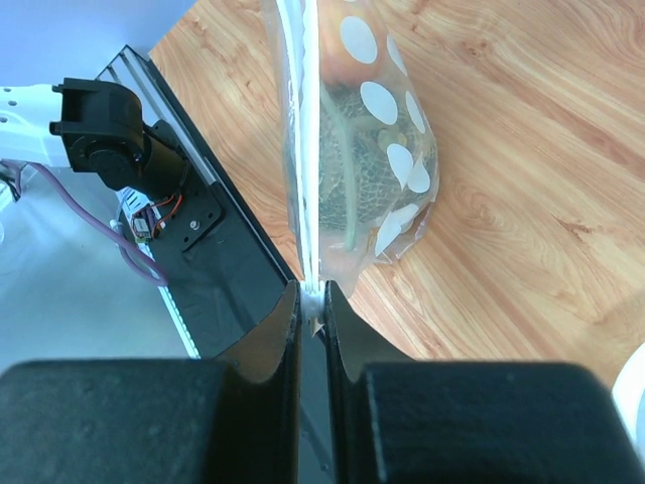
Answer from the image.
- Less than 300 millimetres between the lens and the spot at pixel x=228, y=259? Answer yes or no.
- No
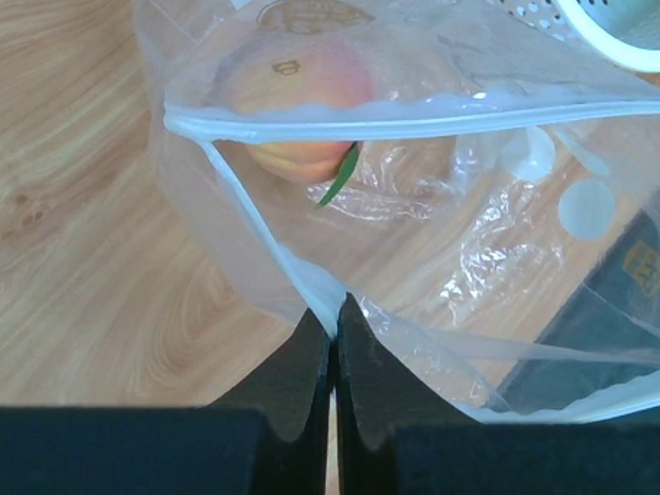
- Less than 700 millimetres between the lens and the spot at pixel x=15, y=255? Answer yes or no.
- Yes
